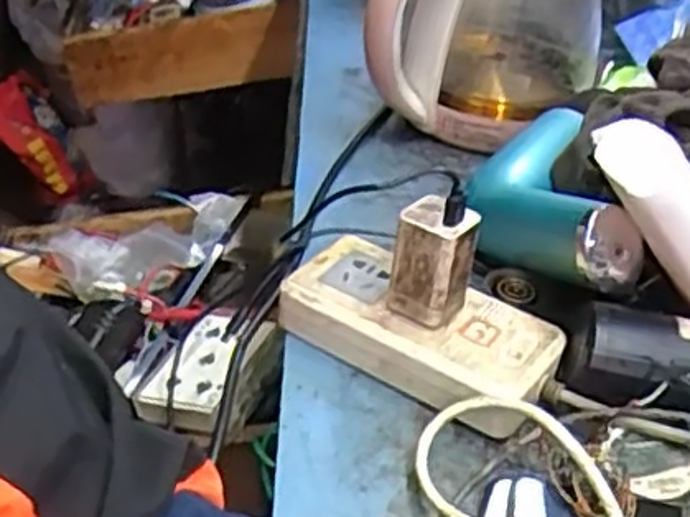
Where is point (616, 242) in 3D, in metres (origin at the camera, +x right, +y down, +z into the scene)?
(0.148, -0.009, 0.527)

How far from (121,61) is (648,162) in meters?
0.946

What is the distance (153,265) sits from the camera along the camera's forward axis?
79.3cm

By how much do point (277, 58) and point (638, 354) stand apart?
909mm

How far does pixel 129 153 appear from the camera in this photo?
193.5 cm

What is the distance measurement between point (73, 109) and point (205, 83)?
0.735 m

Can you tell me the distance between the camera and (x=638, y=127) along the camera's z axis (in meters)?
0.476

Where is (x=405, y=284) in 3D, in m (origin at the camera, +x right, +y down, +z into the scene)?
(0.032, 0.013, 0.507)

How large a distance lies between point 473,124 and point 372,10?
0.115 metres

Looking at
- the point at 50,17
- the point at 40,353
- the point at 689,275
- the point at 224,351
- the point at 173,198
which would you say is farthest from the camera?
the point at 50,17

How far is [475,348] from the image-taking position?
504 millimetres

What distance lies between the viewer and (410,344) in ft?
1.652

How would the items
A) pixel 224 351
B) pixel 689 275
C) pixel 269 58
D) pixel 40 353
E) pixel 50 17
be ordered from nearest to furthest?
pixel 40 353 < pixel 689 275 < pixel 224 351 < pixel 269 58 < pixel 50 17

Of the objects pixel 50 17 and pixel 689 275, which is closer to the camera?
pixel 689 275

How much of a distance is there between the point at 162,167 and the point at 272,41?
2.290 ft

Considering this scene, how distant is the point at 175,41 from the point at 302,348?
0.812 meters

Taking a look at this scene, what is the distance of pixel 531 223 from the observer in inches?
22.11

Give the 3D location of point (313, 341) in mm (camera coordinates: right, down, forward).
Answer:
(-17, 46, 540)

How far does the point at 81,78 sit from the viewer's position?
1302mm

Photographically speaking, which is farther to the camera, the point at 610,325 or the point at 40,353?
the point at 610,325

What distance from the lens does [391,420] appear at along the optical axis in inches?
19.76

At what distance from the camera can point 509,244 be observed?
0.583 m

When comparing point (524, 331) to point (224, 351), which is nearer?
point (524, 331)
